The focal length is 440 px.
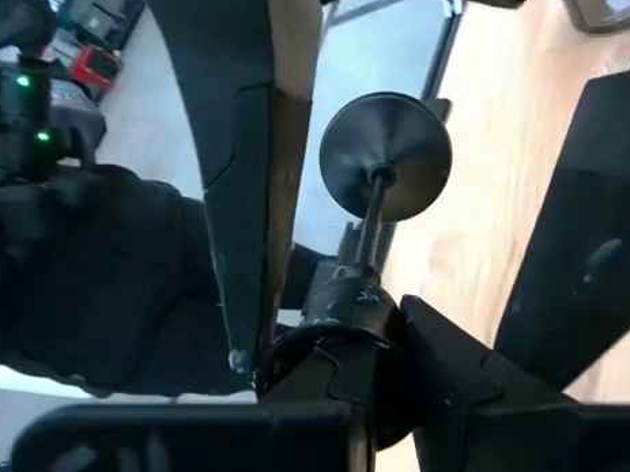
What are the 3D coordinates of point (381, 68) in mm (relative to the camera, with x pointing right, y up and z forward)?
(306, 762, 1994)

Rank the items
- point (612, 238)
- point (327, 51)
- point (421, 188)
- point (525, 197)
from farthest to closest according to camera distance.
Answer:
1. point (327, 51)
2. point (525, 197)
3. point (421, 188)
4. point (612, 238)

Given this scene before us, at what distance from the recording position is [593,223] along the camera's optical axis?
0.065 metres

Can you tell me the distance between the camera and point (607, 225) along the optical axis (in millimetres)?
63

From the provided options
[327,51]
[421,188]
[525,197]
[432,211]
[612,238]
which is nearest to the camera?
[612,238]

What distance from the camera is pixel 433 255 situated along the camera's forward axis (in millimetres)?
361

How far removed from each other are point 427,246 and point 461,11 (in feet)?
0.856

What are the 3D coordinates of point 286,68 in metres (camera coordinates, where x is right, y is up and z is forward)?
(-0.004, 0.026, 0.069)

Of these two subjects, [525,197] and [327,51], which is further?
[327,51]

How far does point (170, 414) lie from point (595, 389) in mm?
279

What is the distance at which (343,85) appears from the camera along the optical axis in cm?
217.6

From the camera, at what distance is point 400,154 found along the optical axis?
0.474 ft

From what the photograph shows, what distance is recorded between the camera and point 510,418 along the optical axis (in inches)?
1.74

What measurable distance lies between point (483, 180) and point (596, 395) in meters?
0.178

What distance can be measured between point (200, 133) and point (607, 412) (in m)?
0.061

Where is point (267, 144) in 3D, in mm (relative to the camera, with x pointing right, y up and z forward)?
(-7, 14, 67)

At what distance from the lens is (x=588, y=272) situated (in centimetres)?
6.5

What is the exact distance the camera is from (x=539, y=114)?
0.337m

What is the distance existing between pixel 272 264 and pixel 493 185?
0.308 metres

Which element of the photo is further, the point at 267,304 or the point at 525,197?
the point at 525,197

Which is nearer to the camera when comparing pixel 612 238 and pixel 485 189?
pixel 612 238

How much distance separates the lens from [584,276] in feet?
0.215
